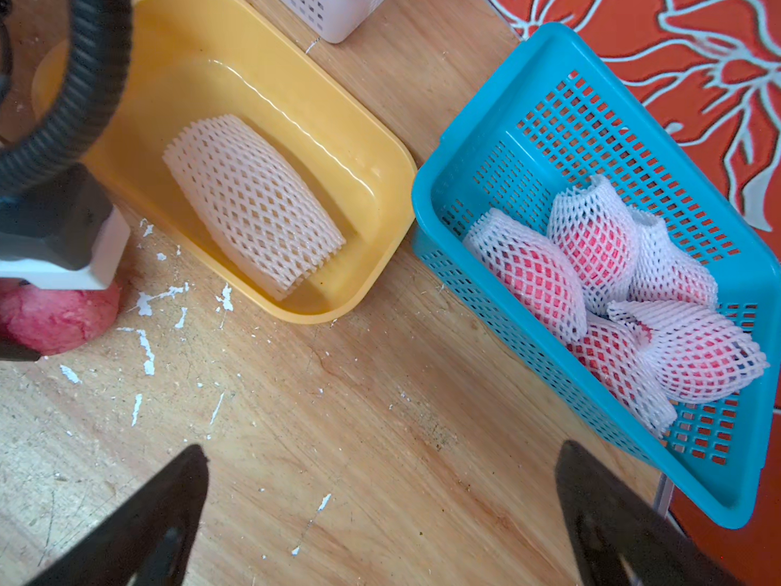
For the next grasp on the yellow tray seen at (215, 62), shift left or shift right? left
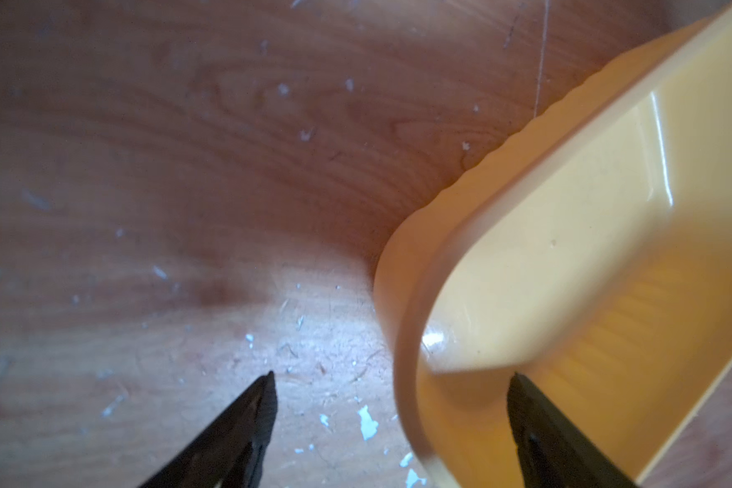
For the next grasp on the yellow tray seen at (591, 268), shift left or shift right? right
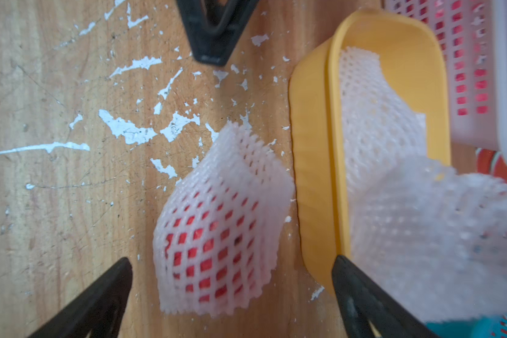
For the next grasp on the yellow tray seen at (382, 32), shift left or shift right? right
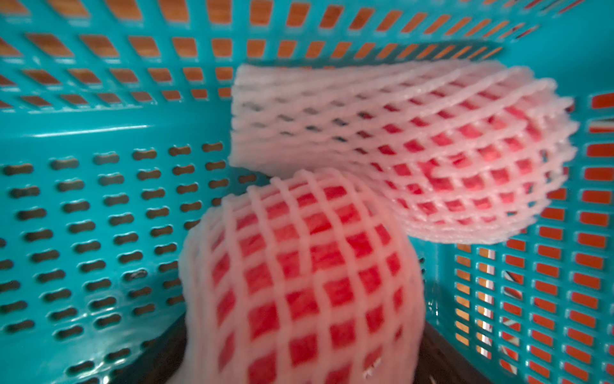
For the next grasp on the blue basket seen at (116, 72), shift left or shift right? left
